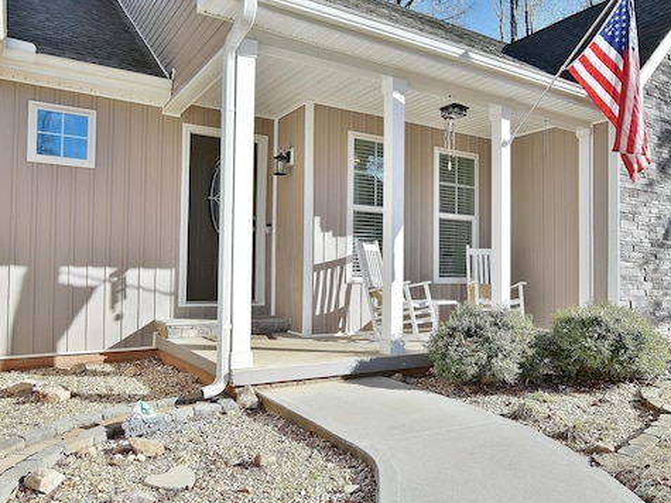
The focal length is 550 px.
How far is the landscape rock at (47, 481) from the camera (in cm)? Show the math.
Edge pixels: (23, 480), (65, 480)
Real size ≈ 17.7 cm
Size in pixels = 65 - 23 = 42 px
Depth = focal length × real size / size in pixels = 550 × 17.7 / 42 = 231.8 cm
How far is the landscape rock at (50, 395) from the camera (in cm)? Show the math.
Edge pixels: (35, 392), (71, 392)
Real size ≈ 24.8 cm
Size in pixels = 71 - 35 = 36 px
Depth = focal length × real size / size in pixels = 550 × 24.8 / 36 = 378.9 cm
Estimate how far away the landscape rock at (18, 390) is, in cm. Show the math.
Edge pixels: (5, 390), (33, 387)
Real size ≈ 20.2 cm
Size in pixels = √((33 - 5)² + (390 - 387)²) = 28 px
Depth = focal length × real size / size in pixels = 550 × 20.2 / 28 = 396.8 cm
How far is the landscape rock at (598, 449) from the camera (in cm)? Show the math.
Edge pixels: (583, 450), (613, 448)
Real size ≈ 14.8 cm
Size in pixels = √((613 - 583)² + (450 - 448)²) = 30 px
Depth = focal length × real size / size in pixels = 550 × 14.8 / 30 = 271.3 cm
